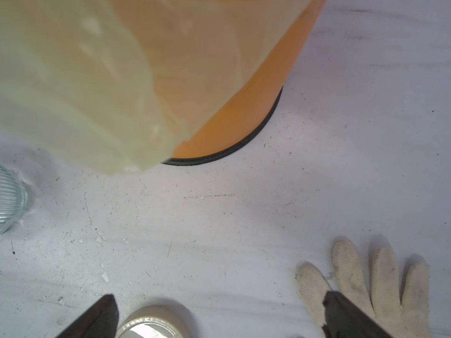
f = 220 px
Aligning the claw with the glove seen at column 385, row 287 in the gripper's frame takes 17 cm right and 10 cm down.
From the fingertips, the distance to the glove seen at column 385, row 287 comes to 21 cm.
